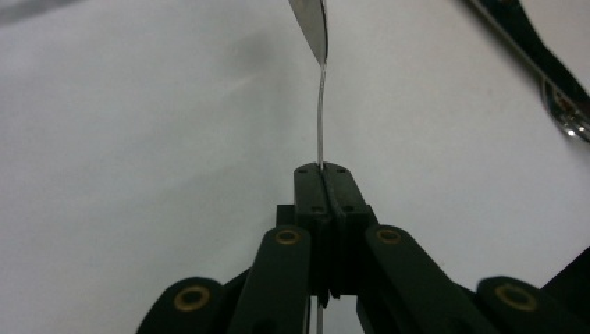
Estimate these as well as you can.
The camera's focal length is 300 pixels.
what's the real distance pixel 366,180 to pixel 284,29
Answer in millimeters. Number only. -> 79
Tell me the distance from the viewpoint to pixel 224,235. Answer in millimeters. Number only. -> 119
what is distance of pixel 284,29 to the camera
Answer in millimeters. Number only. -> 141
